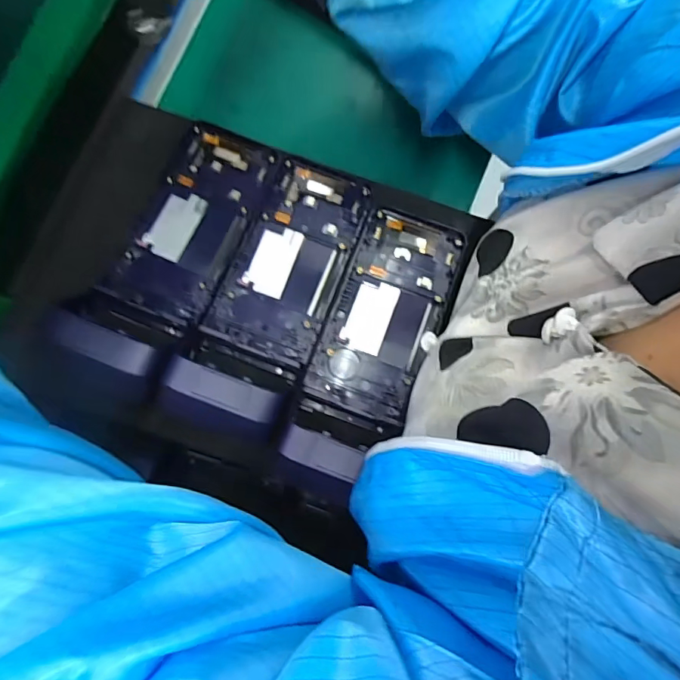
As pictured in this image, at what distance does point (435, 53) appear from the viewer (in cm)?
27.2

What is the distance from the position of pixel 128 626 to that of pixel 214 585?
3.0cm

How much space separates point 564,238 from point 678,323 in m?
0.081

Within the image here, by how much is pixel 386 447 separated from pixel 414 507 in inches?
1.20

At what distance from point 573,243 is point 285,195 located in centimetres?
22.4

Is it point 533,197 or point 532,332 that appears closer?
point 532,332

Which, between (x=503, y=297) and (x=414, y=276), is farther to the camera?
(x=414, y=276)

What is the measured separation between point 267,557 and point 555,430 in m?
0.123

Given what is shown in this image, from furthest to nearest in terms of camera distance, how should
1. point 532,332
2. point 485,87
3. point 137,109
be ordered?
point 137,109
point 485,87
point 532,332

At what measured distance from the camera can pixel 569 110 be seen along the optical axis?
29.7cm

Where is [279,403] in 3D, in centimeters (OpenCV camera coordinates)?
(-3.8, 4.1, 28.7)

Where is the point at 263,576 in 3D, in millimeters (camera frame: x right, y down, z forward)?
(-29, 90, 171)

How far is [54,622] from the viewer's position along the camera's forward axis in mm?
151

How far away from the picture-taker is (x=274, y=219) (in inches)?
14.08

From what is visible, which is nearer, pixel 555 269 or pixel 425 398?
pixel 555 269

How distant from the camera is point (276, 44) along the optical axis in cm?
42.2

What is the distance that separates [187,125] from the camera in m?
0.377

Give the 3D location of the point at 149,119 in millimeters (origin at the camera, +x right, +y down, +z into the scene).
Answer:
(-161, -185, 378)

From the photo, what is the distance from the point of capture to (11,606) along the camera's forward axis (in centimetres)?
14.9

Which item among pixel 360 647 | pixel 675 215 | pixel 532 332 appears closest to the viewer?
pixel 360 647

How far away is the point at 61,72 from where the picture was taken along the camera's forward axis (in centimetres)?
32.5

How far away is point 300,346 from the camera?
0.337 metres

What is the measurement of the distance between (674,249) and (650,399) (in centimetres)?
6.4
